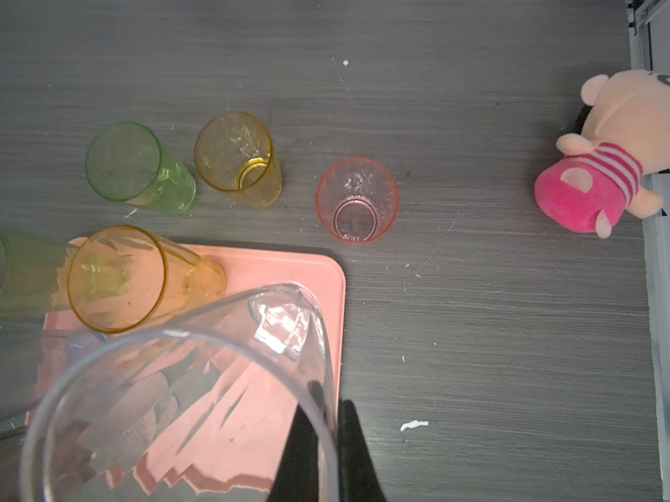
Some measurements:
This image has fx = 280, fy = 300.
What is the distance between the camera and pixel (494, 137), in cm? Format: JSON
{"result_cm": 38}
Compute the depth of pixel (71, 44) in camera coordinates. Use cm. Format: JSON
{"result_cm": 44}
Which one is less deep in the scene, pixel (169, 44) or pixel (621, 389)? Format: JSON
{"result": "pixel (621, 389)"}
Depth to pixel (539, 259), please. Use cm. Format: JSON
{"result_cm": 35}
